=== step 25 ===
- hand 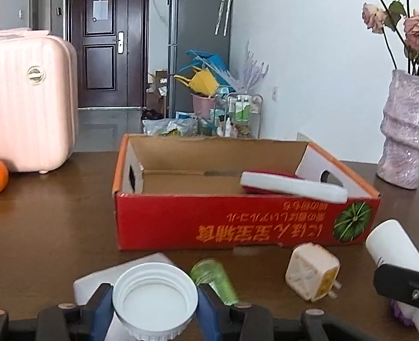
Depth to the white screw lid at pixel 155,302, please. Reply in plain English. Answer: Roughly 133mm from the viewpoint.
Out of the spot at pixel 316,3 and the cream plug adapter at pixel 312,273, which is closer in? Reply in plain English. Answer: The cream plug adapter at pixel 312,273.
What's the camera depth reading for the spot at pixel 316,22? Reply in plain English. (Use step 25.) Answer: Around 1435mm.
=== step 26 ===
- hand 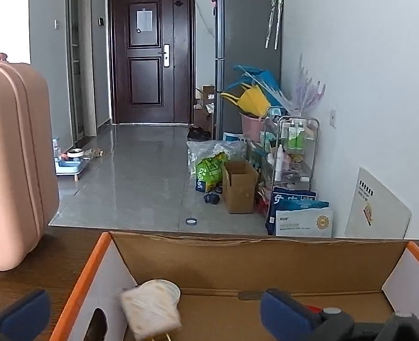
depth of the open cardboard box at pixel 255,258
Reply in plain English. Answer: It's 316mm away.
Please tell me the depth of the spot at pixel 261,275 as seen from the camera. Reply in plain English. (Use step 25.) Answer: About 338mm from the camera.
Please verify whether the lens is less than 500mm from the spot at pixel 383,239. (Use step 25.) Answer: yes
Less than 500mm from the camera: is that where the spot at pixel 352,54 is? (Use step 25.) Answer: no
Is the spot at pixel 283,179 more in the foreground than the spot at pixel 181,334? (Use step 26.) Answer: no
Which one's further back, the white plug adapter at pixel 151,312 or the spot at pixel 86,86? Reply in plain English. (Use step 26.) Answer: That would be the spot at pixel 86,86.
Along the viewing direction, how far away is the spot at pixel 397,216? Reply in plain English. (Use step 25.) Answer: Approximately 509mm.
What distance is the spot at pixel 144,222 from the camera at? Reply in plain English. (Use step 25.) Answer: Depth: 339mm.
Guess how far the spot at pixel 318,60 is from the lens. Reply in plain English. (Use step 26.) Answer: The camera is 1899mm from the spot at pixel 318,60.
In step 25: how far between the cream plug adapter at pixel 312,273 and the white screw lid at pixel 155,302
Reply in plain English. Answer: Roughly 211mm.
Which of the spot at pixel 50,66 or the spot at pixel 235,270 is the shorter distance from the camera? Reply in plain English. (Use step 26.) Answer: Pretty sure it's the spot at pixel 235,270.
